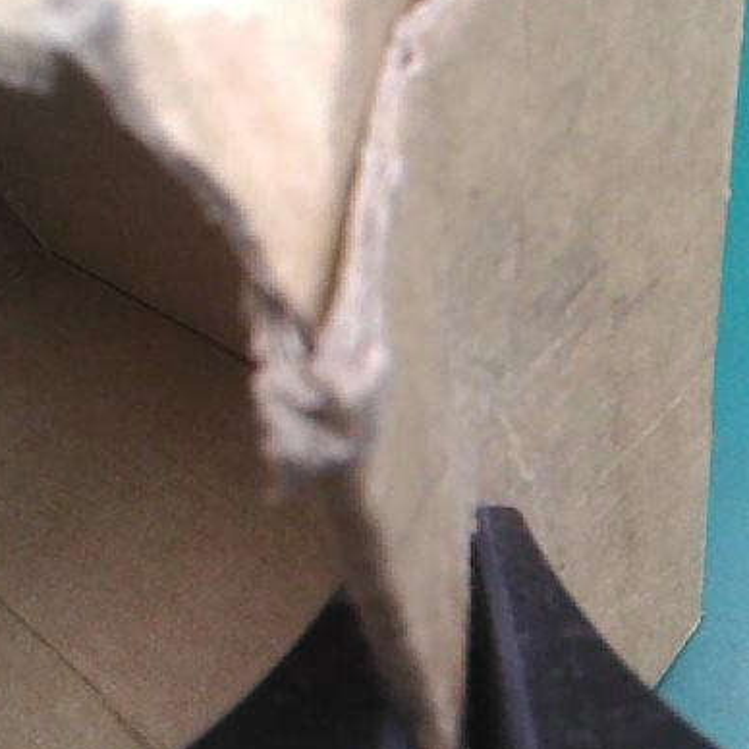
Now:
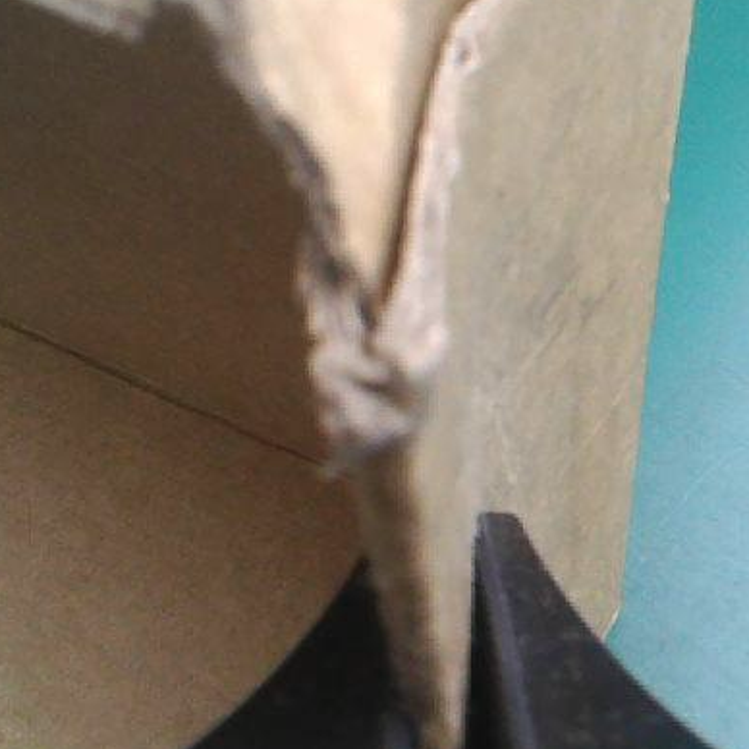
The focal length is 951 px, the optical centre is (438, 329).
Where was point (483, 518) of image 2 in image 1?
moved
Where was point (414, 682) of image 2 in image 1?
on the gripper
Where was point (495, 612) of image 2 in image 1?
on the gripper
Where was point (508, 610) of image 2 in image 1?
on the gripper
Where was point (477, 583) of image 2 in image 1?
on the gripper
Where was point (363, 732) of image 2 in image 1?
on the gripper
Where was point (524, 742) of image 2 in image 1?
on the gripper
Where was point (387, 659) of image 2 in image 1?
on the gripper
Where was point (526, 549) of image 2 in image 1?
on the gripper
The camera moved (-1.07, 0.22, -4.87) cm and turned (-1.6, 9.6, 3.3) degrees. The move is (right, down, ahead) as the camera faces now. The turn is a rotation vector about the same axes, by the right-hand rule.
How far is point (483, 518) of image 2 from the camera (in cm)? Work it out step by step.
Same point in image 1: it moved, so can't triangulate
Depth ≈ 11.3 cm
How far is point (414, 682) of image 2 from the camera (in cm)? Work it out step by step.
Same point in image 1: it moves with the camera, so can't triangulate
Depth ≈ 8.2 cm
